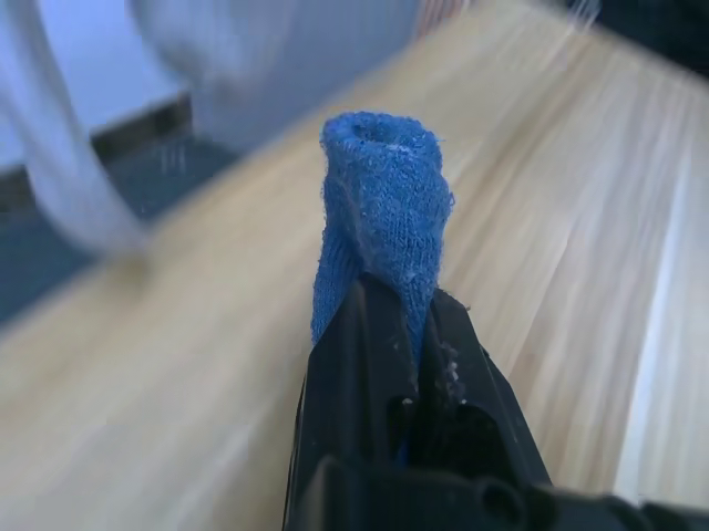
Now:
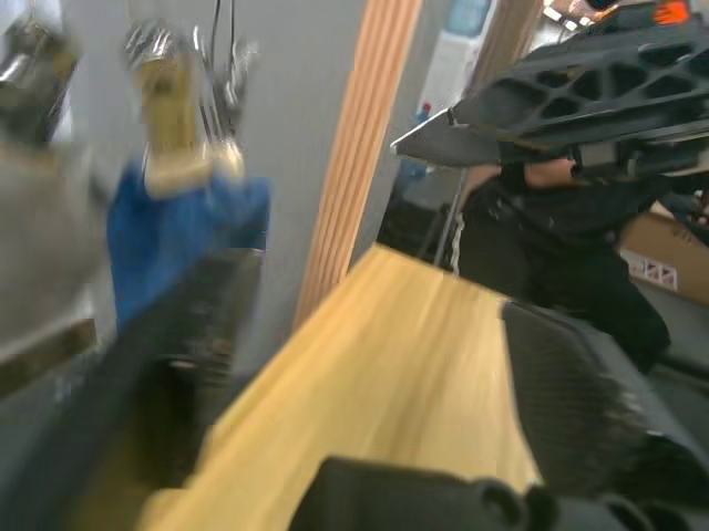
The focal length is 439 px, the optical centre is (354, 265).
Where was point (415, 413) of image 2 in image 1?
[465, 114]
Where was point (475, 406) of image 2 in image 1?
[528, 113]
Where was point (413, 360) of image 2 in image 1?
[466, 73]
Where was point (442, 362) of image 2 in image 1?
[497, 76]
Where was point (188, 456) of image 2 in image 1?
on the gripper
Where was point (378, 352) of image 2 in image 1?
[428, 64]
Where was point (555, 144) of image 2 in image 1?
out of view
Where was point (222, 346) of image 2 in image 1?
on the gripper
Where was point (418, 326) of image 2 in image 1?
[473, 46]
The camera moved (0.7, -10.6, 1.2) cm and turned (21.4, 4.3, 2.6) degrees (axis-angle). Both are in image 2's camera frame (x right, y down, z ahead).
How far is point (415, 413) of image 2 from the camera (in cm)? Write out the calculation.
Match in image 1: (465, 114)
Lens distortion: small
With the camera's turn undone = (465, 114) rotated by (-21.4, -4.3, -2.6) degrees = (422, 281)
Shift in y = 281 - 413 = -132 px
Pixels from centre = 281 - 265 = 16 px
Depth = (focal length × move down - pixels from centre × move ahead) / shift = (439 × (-10.6) - 16 × 1.2) / (-132) = (-4653.4 - 19.2) / (-132) = -4672.6 / (-132) = 35.4 cm
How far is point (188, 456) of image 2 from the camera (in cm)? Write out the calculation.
Match in image 1: it moves with the camera, so can't triangulate
Depth ≈ 6.7 cm
